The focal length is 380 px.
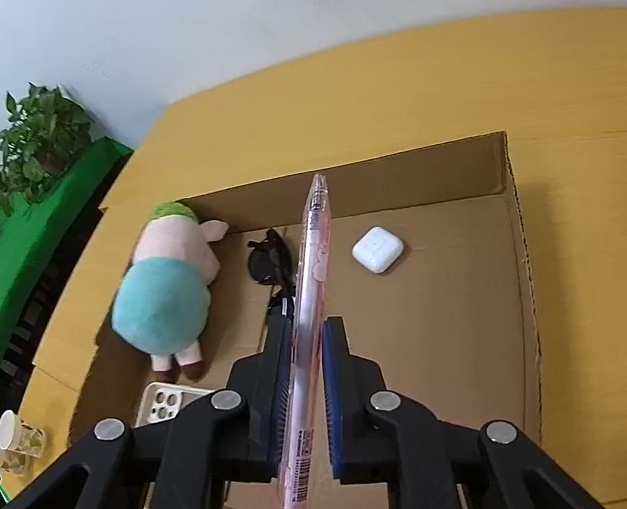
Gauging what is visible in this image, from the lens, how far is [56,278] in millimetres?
1012

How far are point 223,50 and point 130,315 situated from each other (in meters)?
0.69

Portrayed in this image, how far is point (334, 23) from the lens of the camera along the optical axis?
67.7 cm

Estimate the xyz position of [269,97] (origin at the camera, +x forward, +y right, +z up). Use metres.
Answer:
(0.700, -0.087, 0.310)

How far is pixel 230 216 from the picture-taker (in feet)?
1.48

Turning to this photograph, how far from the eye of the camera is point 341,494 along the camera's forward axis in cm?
26.3

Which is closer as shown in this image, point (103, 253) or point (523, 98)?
point (523, 98)

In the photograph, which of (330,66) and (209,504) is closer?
(209,504)

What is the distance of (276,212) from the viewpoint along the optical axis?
1.402 ft

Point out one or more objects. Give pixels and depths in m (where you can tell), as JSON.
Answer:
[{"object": "plush pig", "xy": [167, 285], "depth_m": 0.365}, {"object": "box", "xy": [518, 230]}, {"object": "pen", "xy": [309, 323], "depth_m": 0.121}]

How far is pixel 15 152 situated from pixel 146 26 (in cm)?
64.3

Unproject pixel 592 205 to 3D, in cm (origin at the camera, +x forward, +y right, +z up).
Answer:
(30.0, 28.0, 4.2)

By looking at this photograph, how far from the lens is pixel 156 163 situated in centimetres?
75.9

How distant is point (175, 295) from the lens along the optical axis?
1.212 ft

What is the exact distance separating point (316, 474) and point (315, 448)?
2.4 centimetres

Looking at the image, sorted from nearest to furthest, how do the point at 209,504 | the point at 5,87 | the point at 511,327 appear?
the point at 209,504, the point at 511,327, the point at 5,87

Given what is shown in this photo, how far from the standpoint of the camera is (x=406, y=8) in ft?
2.01

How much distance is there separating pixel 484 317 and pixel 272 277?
0.733ft
